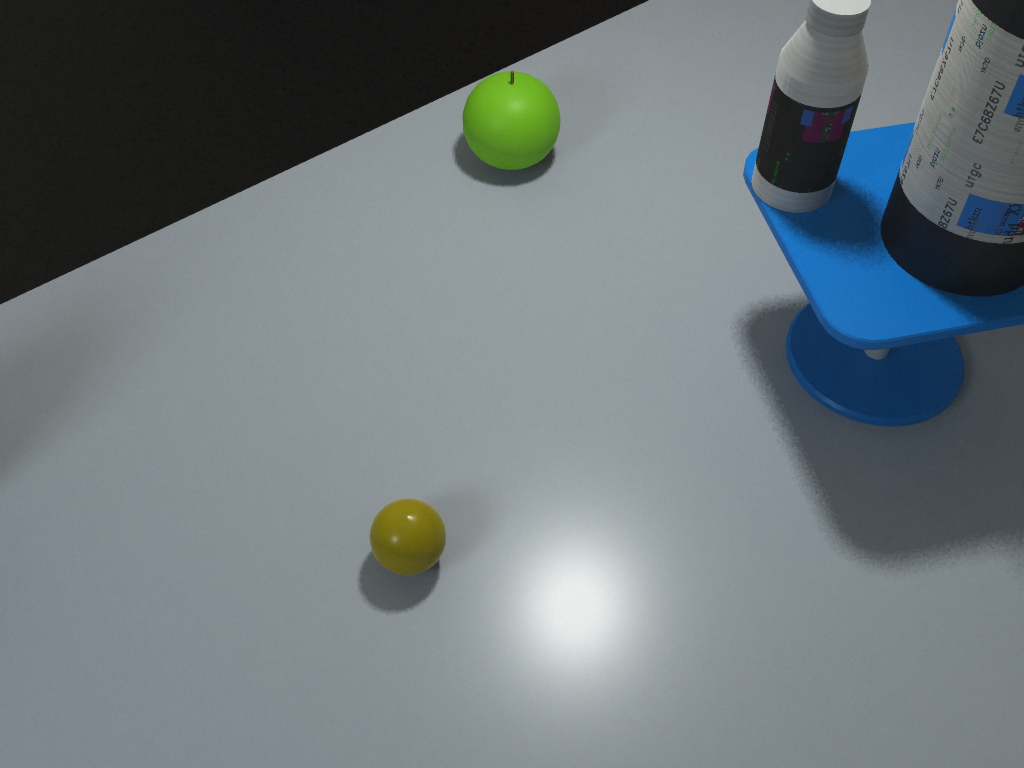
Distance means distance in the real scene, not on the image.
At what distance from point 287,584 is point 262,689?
0.06 m

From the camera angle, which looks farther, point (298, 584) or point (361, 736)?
point (298, 584)

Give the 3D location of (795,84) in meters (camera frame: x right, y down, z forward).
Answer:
(0.149, -0.157, 0.612)

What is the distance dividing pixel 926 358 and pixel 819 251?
15.6 centimetres

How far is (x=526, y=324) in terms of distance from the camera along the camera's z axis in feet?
2.57

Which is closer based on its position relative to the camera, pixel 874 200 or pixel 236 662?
pixel 236 662

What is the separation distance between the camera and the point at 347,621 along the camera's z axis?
2.115 ft

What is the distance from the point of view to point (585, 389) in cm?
75.0

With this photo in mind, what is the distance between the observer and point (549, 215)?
2.794ft

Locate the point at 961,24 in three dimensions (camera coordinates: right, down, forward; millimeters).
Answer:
(211, -169, 548)

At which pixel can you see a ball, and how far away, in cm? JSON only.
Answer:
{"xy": [407, 536], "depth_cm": 63.3}

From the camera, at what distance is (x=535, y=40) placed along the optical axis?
2.50 metres

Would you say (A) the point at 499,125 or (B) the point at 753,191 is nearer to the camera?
(B) the point at 753,191

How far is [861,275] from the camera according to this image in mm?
641

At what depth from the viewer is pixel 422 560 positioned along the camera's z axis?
2.095 ft

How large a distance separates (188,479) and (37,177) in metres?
1.72

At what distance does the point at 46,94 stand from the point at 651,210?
1.89 meters

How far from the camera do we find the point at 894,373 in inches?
29.57
